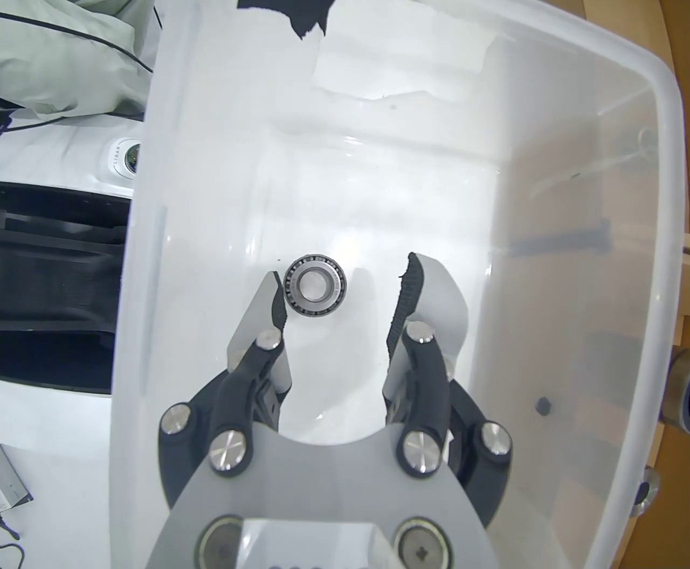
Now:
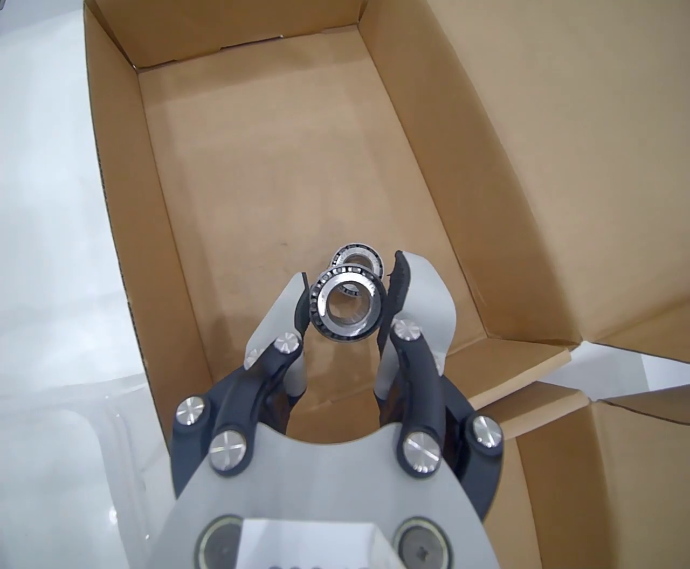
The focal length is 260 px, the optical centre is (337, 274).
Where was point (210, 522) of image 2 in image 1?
on the gripper
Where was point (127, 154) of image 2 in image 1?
out of view
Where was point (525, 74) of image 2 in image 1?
out of view
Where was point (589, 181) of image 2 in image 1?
out of view
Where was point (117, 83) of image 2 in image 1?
out of view
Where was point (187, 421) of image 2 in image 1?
on the gripper
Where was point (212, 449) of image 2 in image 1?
on the gripper
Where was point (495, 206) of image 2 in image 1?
out of view
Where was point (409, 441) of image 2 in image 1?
on the gripper
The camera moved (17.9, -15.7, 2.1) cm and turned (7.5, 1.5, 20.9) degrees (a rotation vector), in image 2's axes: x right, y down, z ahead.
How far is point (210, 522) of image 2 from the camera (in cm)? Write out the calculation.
In image 1: it moves with the camera, so can't triangulate
Depth by eye ≈ 4.7 cm
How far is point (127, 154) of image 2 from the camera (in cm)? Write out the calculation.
In image 1: out of view, so can't triangulate
Depth by eye ≈ 15.3 cm
